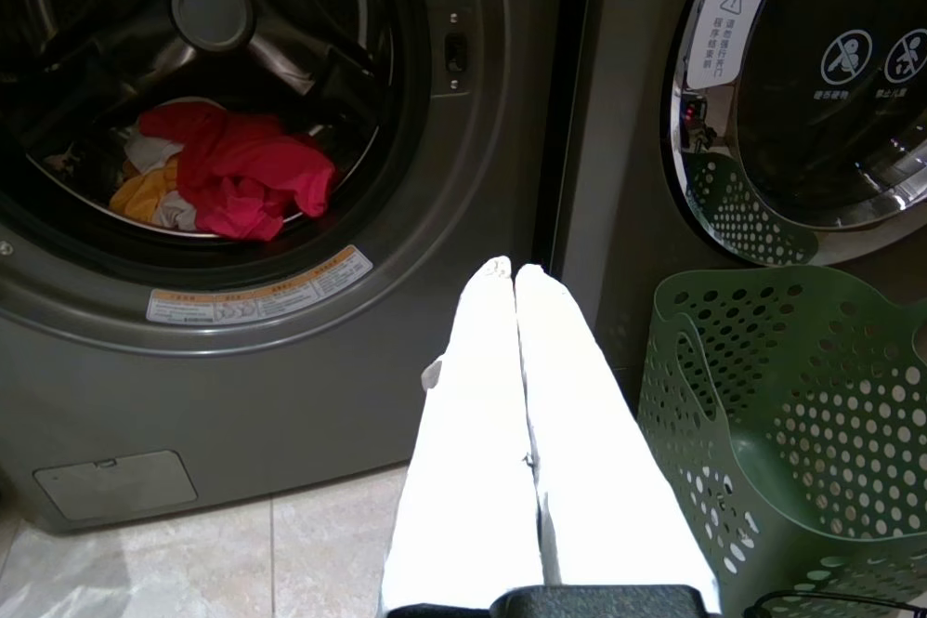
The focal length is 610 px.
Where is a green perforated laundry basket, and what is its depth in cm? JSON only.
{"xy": [859, 479], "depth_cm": 73.7}
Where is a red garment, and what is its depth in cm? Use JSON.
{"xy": [253, 170], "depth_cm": 69.1}
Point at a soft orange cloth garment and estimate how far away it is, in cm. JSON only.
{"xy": [145, 189], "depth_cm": 72.4}
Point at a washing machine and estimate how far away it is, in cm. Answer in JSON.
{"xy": [802, 111], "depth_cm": 63.8}
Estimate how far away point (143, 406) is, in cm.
67.3
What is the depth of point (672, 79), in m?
0.578
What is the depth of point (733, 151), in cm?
63.6
